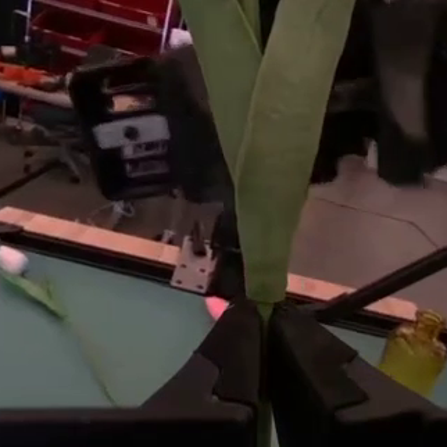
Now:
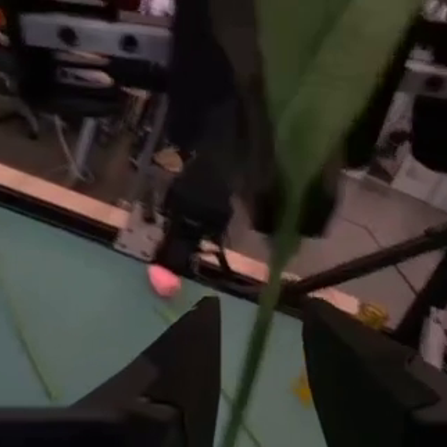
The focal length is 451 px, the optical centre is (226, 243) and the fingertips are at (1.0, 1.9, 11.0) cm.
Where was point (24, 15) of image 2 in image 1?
[98, 126]
